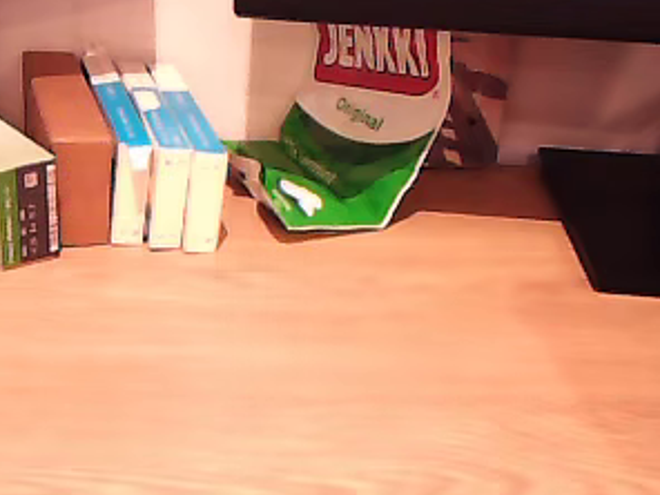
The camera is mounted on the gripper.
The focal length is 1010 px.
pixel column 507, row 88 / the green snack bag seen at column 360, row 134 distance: 11.4 cm.
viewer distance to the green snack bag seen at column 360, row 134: 57.9 cm.
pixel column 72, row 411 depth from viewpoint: 36.9 cm.
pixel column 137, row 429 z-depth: 36.3 cm.
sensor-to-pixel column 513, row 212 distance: 58.5 cm.
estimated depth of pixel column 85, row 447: 35.1 cm.
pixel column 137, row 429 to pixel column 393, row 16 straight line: 23.0 cm.
